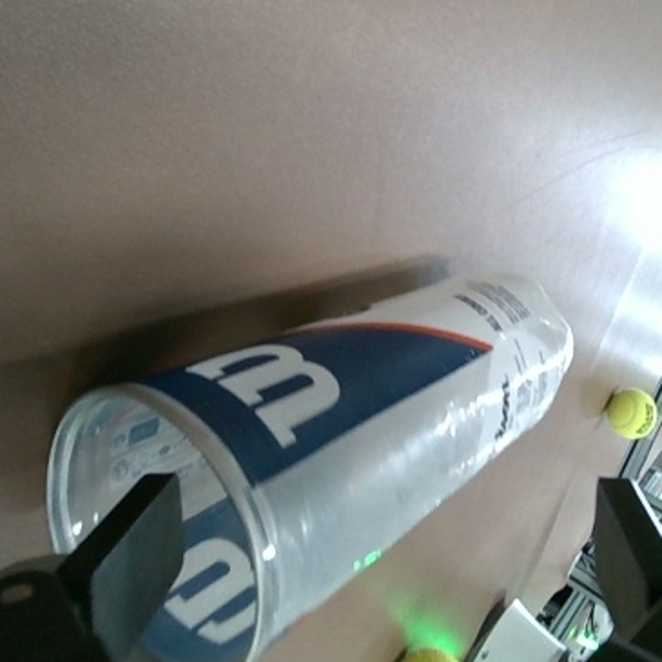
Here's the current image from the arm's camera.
My hand camera: how far up or down to the can from my aim, in centimetres? up 1.4 cm
hmm, the can... left of my hand or right? left
how far do the fingers have to go forward to get to the can
Use centimetres. 1.2 cm
